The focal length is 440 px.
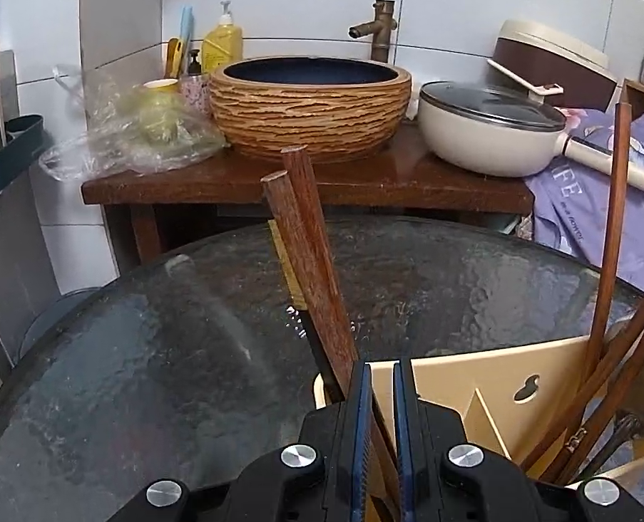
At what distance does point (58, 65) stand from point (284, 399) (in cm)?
69.0

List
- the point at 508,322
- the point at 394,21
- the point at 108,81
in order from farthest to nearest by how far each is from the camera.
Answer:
1. the point at 394,21
2. the point at 108,81
3. the point at 508,322

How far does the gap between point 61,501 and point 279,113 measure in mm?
594

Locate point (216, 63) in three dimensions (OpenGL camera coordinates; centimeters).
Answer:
(-25.9, 45.6, -93.2)

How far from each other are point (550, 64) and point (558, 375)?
824 millimetres

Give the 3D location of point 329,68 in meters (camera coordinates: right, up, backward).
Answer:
(0.008, 0.431, -0.913)

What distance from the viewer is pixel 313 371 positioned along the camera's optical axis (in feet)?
1.209

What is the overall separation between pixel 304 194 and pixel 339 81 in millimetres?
882

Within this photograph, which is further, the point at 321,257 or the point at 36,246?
the point at 36,246

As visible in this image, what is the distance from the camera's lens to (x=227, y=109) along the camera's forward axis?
701mm

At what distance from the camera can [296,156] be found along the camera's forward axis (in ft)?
0.390

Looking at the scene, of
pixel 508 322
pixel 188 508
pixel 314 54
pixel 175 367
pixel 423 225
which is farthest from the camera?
pixel 314 54

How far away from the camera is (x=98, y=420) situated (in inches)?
12.19

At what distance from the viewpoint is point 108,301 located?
43.2 cm

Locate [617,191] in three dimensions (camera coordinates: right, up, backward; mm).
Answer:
(128, 31, -158)

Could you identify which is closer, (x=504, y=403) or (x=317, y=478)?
(x=317, y=478)

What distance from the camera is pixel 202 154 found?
0.744 m

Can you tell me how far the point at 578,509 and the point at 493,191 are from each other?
70.7 cm

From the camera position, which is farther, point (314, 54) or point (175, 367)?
point (314, 54)

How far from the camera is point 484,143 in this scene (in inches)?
26.35

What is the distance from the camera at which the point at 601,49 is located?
0.943 meters

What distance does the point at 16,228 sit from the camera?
703 millimetres

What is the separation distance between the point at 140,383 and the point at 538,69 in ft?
2.951
